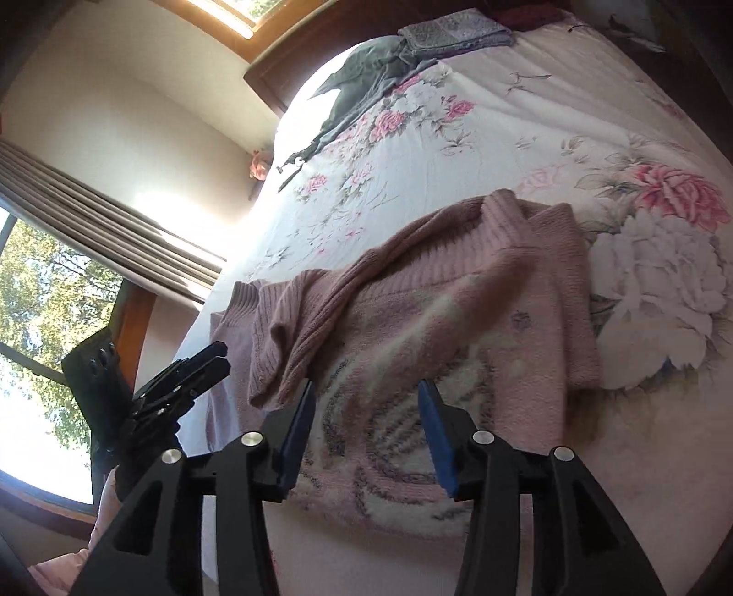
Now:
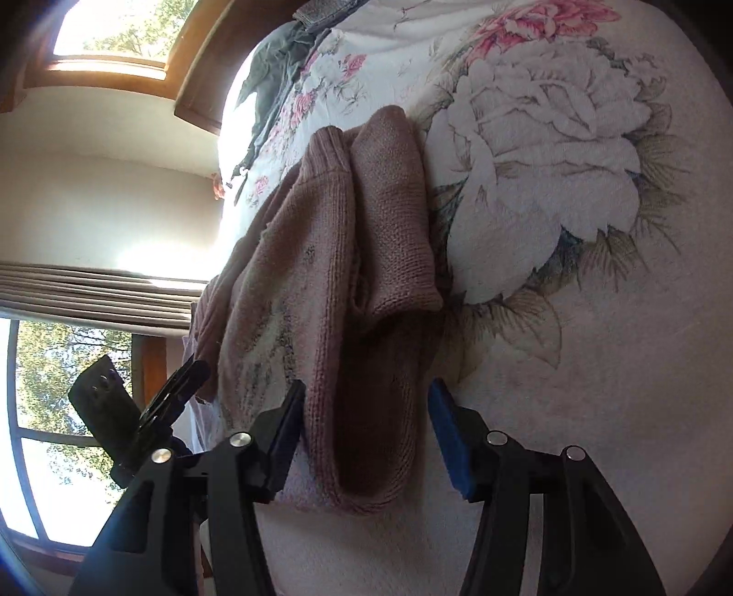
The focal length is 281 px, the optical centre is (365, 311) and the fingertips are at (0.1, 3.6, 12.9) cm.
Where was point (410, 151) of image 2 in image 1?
[583, 257]
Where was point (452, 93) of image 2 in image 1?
[620, 225]
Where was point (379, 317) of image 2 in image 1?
[574, 389]
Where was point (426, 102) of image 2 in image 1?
[592, 216]
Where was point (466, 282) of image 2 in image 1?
[605, 373]
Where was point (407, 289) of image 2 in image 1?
[596, 373]
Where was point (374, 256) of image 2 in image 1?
[571, 339]
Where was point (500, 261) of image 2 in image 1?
[628, 366]
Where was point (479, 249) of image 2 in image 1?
[618, 353]
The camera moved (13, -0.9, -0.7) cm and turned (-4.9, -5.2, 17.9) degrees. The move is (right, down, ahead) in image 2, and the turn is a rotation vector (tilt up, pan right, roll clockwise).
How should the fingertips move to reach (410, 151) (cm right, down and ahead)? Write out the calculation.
Match in image 1: (583, 257)
Lens distortion: too large to triangulate
Estimated depth: about 14.8 cm
Right of the camera: about 2.7 cm
Down from the camera: about -9.7 cm
Offset = (right, down, depth) - fingertips = (2.7, -9.7, 14.8) - (0.1, 3.6, 12.9) = (2.6, -13.3, 1.9) cm
If I closed now, would that point be between the fingertips? no
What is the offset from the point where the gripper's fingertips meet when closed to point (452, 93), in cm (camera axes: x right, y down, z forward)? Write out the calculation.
Match in image 1: (620, 225)
Lens distortion: too large to triangulate
Estimated depth: about 13.0 cm
Right of the camera: about 5.4 cm
Down from the camera: about -13.6 cm
Offset = (right, down, depth) - fingertips = (5.4, -13.6, 13.0) - (0.1, 3.6, 12.9) = (5.3, -17.2, 0.1) cm
If I closed now, would that point be between the fingertips? no
